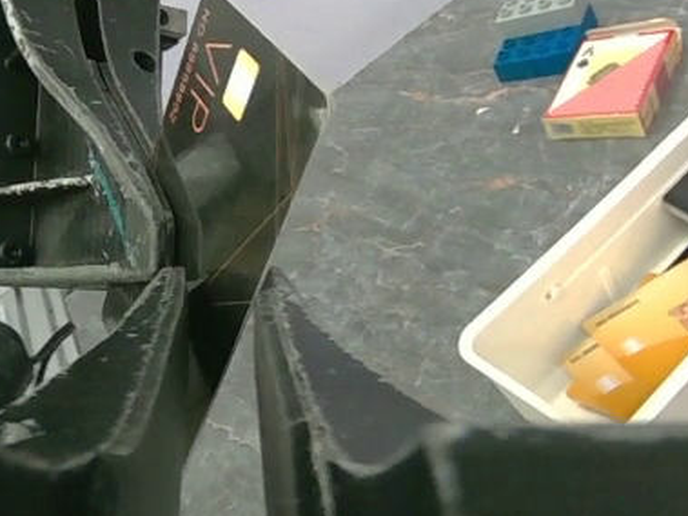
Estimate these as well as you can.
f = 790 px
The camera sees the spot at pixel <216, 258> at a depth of 15.0 cm.
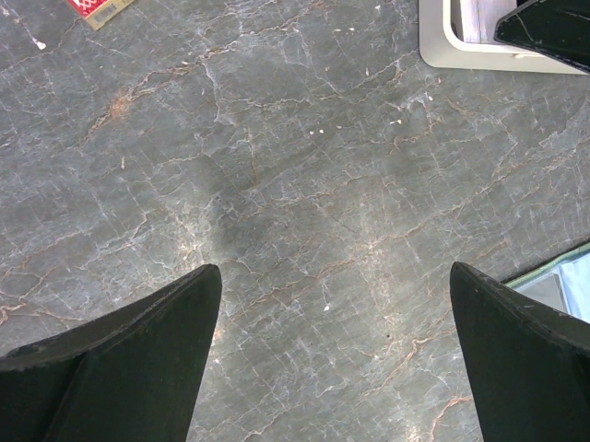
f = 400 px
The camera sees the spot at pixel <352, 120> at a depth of 29.3 cm.
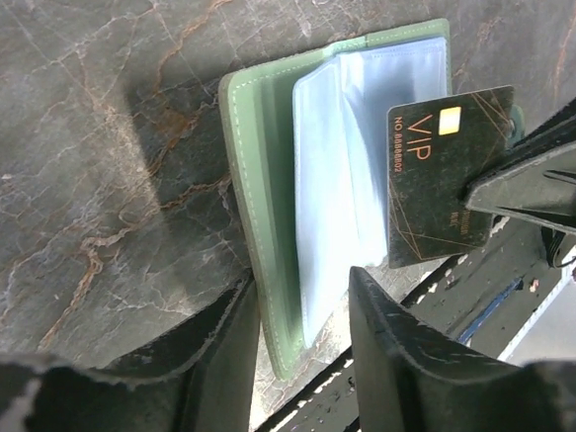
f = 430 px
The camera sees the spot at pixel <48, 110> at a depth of 12.0 cm.
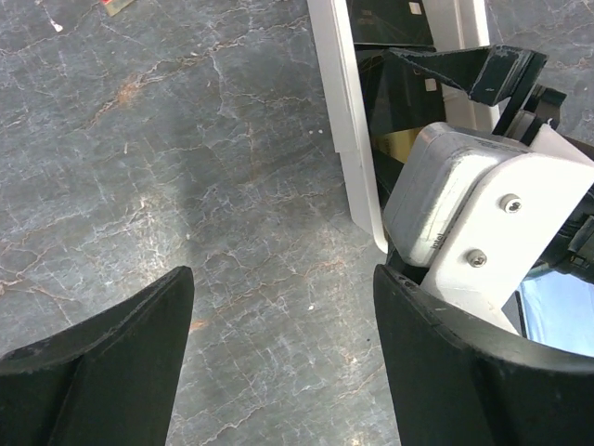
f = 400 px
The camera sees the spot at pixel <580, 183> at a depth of 11.4 cm.
